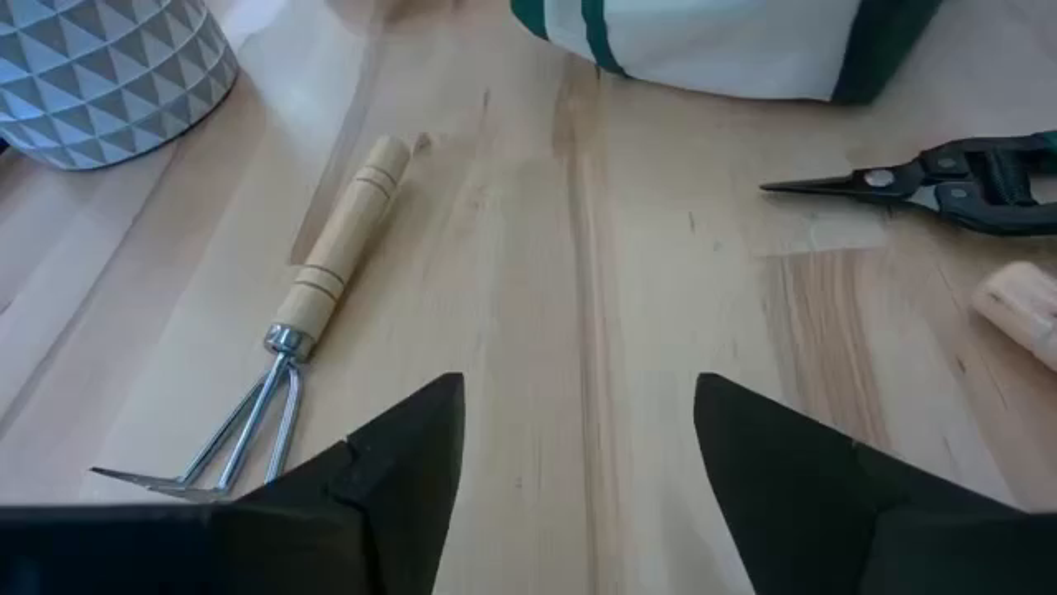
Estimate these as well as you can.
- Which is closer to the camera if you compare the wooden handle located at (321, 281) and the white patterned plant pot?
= wooden handle
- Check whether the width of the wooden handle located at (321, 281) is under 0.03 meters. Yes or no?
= Yes
